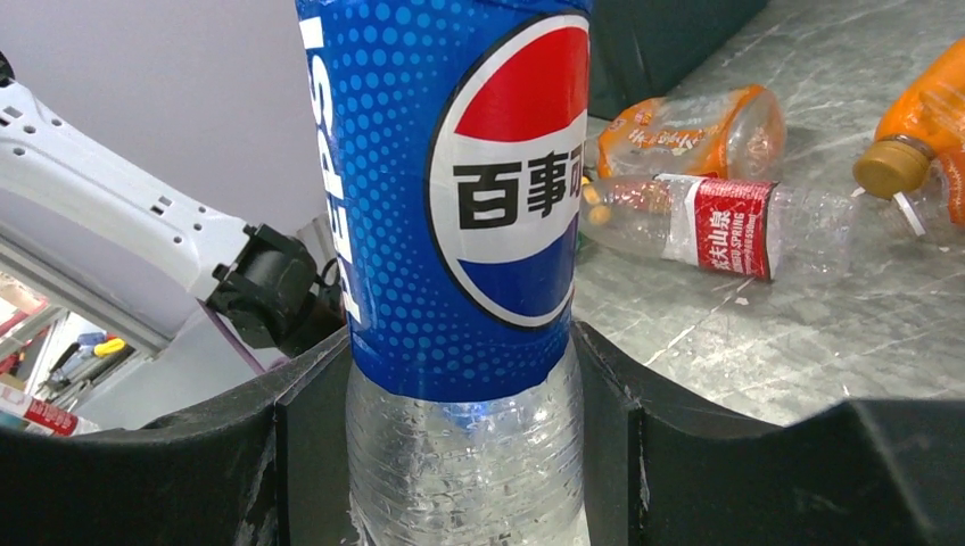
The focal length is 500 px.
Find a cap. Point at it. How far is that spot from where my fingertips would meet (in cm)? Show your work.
Where the fingertips would meet: pixel (472, 333), depth ~ 14.9 cm
Cap: pixel (889, 170), depth ~ 32.8 cm
Ahead = object depth - fingertip depth = 32.8 - 14.9 = 17.9 cm
Right of the fingertips ~ 27.3 cm
Down from the fingertips ~ -8.6 cm
Total distance = sqrt(ahead**2 + right**2 + down**2) = sqrt(17.9**2 + 27.3**2 + (-8.6)**2) = 33.8 cm
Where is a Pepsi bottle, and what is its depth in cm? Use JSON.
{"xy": [451, 79], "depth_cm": 7.3}
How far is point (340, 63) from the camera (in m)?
0.076
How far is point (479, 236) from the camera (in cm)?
8.4
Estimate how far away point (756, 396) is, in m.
0.304
